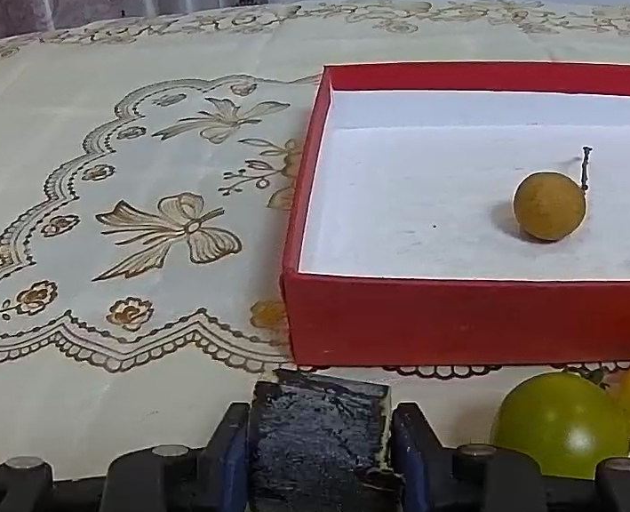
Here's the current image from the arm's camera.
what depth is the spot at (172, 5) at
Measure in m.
1.205 meters.
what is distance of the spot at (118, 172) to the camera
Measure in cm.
32.8 centimeters.
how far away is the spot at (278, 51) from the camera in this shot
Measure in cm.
48.1 centimeters.
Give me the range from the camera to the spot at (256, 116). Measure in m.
0.376 meters.
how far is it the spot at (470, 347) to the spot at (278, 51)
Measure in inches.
13.8 inches.
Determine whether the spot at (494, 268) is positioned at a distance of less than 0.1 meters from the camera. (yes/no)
No.
